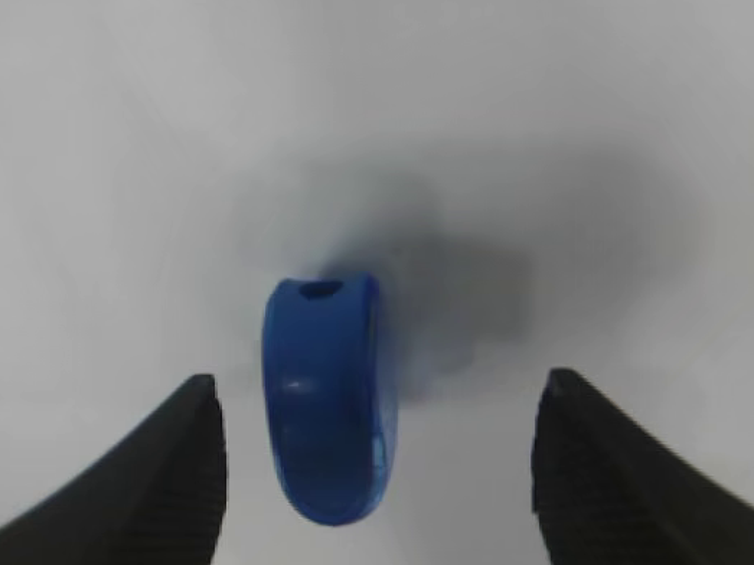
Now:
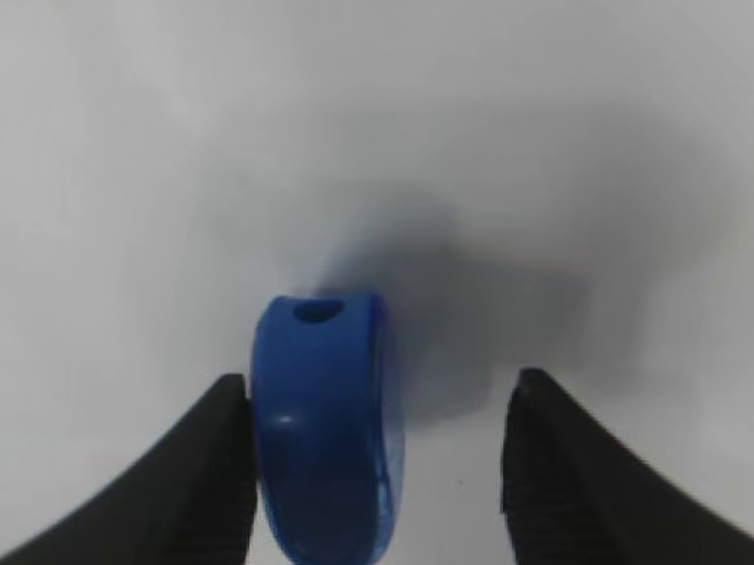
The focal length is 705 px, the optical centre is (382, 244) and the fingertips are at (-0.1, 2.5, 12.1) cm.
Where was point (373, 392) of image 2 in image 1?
[367, 359]
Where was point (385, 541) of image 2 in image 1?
[381, 488]
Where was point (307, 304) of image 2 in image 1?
[311, 284]
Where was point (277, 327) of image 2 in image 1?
[284, 304]
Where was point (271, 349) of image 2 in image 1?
[279, 323]
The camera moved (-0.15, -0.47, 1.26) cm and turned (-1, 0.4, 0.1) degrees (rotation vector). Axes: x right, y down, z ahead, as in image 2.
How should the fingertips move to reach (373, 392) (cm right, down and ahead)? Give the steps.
In image 1: (367, 359)
Lens distortion: small
With the camera's turn undone = (367, 359) rotated by (1, -0.4, -0.1) degrees = (362, 346)
Parallax in y = 346 - 392 = -46 px
Pixels from centre = 346 - 244 = 102 px
Depth = (focal length × move down - pixels from centre × move ahead) / parallax = (705 × (-0.47) - 102 × 1.26) / (-46) = (-331.35 - 128.52) / (-46) = -459.87 / (-46) = 10.0 cm
Right of the camera = (x - centre x) × depth / focal length = (373 - 382) × 10.0 / 705 = -0.1 cm
Down from the camera = (y - centre y) × depth / focal length = (392 - 244) × 10.0 / 705 = 2.1 cm
From the fingertips = (right, down, depth) - fingertips = (-0.1, 2.1, 10.0) - (-0.1, 2.5, 12.1) = (0.0, -0.4, -2.1) cm
Is that point where the fingertips would close? maybe
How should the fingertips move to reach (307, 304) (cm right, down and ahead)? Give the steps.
In image 1: (311, 284)
Lens distortion: small
With the camera's turn undone = (311, 284) rotated by (1, -0.4, -0.1) degrees = (306, 272)
Parallax in y = 272 - 304 = -32 px
Pixels from centre = 272 - 244 = 28 px
Depth = (focal length × move down - pixels from centre × move ahead) / parallax = (705 × (-0.47) - 28 × 1.26) / (-32) = (-331.35 - 35.28) / (-32) = -366.63 / (-32) = 11.5 cm
Right of the camera = (x - centre x) × depth / focal length = (307 - 382) × 11.5 / 705 = -1.2 cm
Down from the camera = (y - centre y) × depth / focal length = (304 - 244) × 11.5 / 705 = 1.0 cm
From the fingertips = (right, down, depth) - fingertips = (-1.2, 1.0, 11.5) - (-0.1, 2.5, 12.1) = (-1.1, -1.5, -0.6) cm
Is that point where the fingertips would close? maybe
